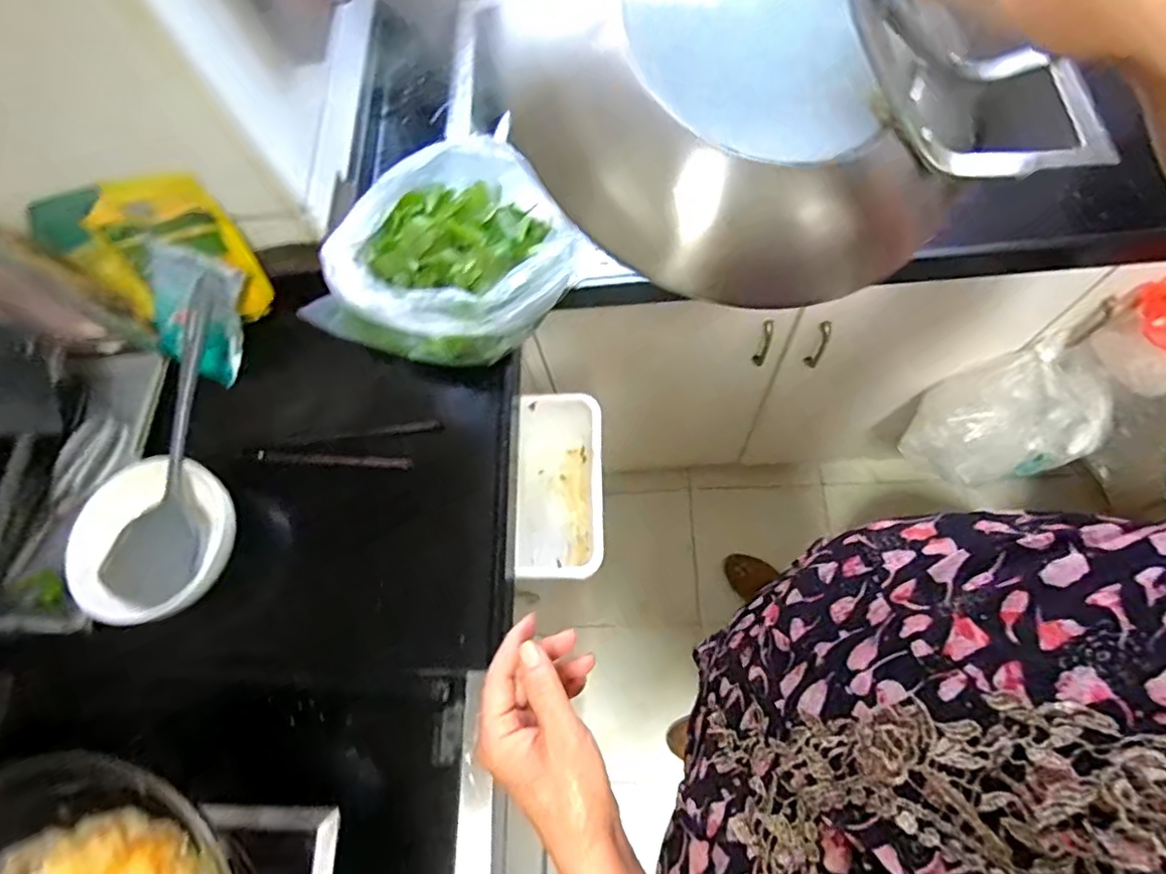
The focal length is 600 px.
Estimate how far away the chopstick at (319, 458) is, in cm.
62.6
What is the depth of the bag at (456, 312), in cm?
60.4
